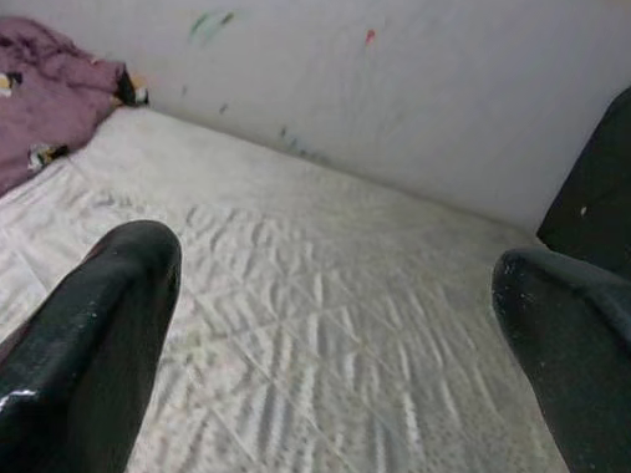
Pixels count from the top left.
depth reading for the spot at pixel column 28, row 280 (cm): 67.0
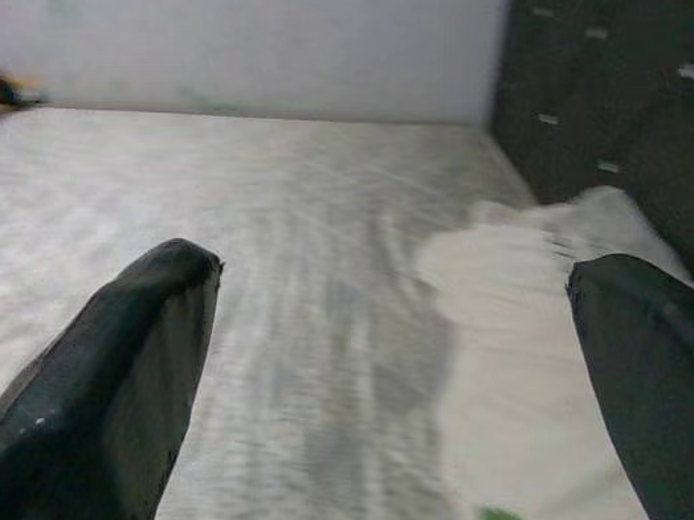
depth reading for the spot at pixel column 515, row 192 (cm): 111.7
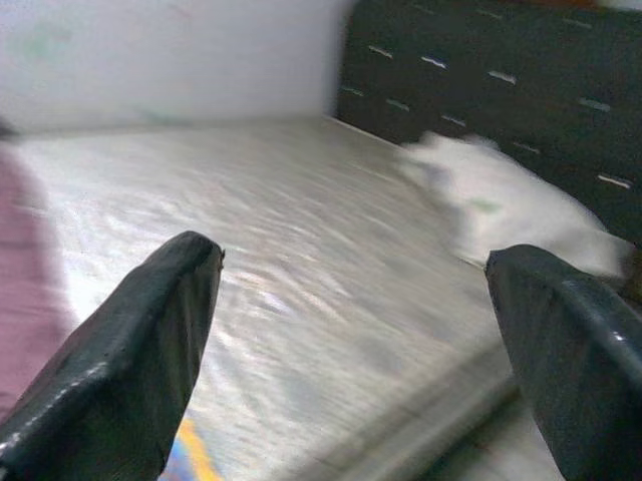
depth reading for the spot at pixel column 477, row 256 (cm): 93.1
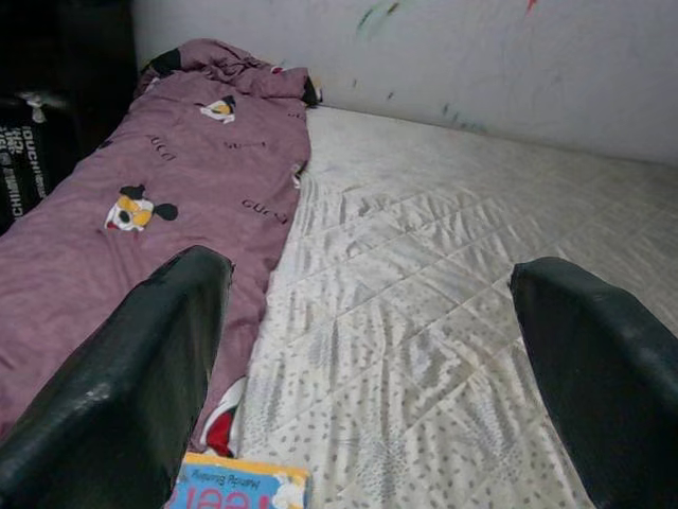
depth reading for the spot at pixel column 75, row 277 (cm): 57.7
